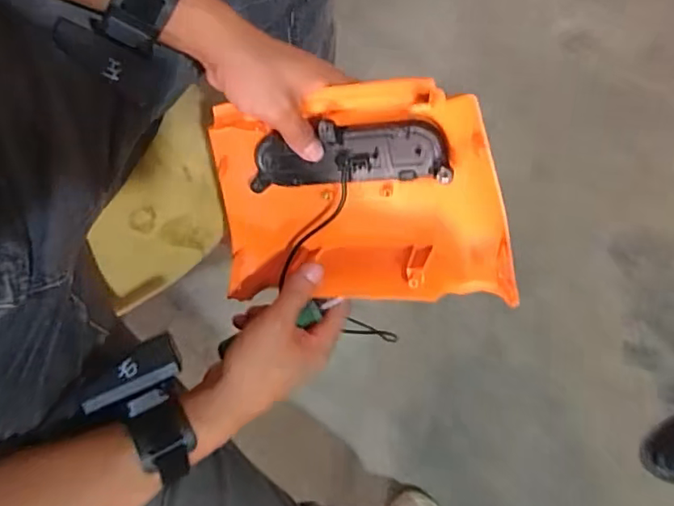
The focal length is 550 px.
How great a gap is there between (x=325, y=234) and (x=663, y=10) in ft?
2.807

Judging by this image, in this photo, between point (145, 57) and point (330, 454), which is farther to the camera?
point (330, 454)

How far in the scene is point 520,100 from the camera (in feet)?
3.030

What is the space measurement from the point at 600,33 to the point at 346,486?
0.862 m

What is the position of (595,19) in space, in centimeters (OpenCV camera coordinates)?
(46.5, -41.9, 94.5)

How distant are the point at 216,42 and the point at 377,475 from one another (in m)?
0.699

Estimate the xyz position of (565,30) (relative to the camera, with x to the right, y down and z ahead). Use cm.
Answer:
(40.9, -39.9, 94.5)

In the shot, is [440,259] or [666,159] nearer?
[440,259]

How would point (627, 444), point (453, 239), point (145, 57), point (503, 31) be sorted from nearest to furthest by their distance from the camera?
point (145, 57) < point (453, 239) < point (627, 444) < point (503, 31)

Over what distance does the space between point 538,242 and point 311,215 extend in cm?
53.8

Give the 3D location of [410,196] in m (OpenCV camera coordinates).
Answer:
(0.059, -0.046, 0.441)

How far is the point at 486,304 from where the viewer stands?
887 mm

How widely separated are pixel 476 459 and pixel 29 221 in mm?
720

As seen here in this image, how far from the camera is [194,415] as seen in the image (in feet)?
1.340

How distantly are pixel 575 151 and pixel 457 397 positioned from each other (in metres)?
0.445

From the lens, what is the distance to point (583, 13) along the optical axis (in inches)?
37.30

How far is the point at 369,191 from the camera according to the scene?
0.456m

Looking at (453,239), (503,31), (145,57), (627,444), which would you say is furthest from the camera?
(503,31)

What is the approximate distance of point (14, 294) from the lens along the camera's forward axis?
404 mm

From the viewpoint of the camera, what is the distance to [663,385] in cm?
85.2

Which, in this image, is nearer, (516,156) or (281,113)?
(281,113)

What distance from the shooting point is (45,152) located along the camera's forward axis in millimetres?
418

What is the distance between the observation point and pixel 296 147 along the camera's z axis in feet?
1.383
